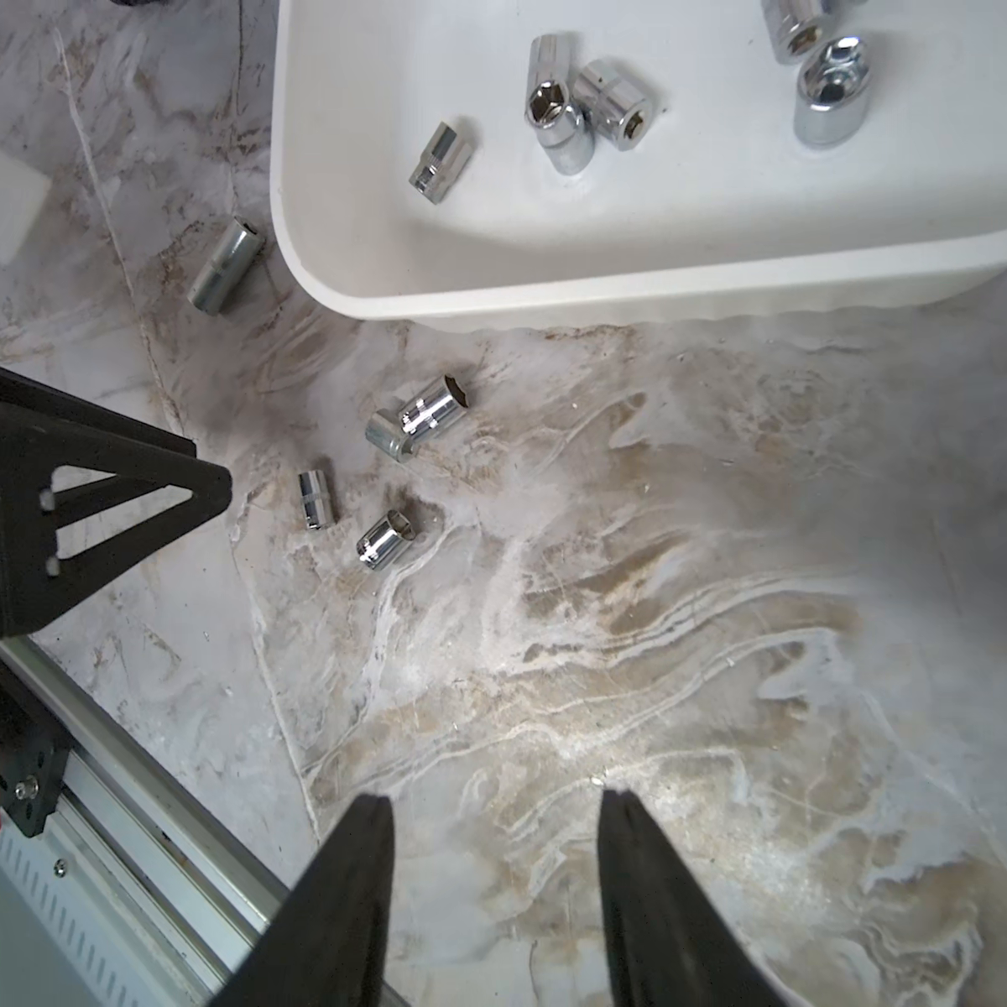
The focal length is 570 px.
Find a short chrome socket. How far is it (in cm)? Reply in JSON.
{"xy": [618, 106], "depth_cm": 19.4}
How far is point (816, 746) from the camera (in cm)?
17.9
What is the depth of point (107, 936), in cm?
33.0
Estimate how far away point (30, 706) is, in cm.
36.2
